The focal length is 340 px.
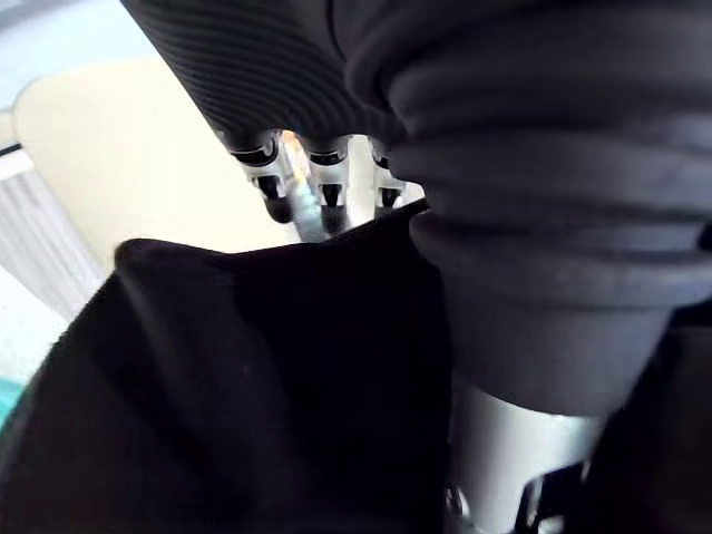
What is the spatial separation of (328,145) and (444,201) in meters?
0.075

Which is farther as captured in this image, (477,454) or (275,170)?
(275,170)

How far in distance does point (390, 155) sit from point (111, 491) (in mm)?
100

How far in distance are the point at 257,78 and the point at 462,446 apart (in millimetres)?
97

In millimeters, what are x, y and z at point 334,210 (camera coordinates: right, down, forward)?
(-10, -28, 170)

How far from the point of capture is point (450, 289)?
68 millimetres

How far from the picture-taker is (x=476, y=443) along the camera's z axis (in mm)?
71

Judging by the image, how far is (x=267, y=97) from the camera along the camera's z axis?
8.8cm

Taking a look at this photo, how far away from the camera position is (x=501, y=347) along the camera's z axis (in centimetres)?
6.2

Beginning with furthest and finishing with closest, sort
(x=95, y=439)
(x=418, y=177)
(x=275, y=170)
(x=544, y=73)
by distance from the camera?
(x=275, y=170) → (x=95, y=439) → (x=418, y=177) → (x=544, y=73)

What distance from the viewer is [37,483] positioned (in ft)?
0.254

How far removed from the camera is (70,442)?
0.086 metres

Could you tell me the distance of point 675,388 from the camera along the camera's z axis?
0.070 m

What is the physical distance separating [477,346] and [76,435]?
0.338 feet

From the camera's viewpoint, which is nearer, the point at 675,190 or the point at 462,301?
the point at 675,190

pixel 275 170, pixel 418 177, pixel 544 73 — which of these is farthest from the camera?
pixel 275 170

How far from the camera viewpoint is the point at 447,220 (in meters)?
0.063

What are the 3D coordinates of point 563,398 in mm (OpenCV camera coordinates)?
(38, 24, 60)

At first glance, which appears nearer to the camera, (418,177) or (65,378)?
(418,177)

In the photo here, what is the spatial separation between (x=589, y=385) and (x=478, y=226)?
3.5 centimetres

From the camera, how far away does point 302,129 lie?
10.2 cm

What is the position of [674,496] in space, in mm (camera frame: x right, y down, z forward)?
(61, 44, 60)
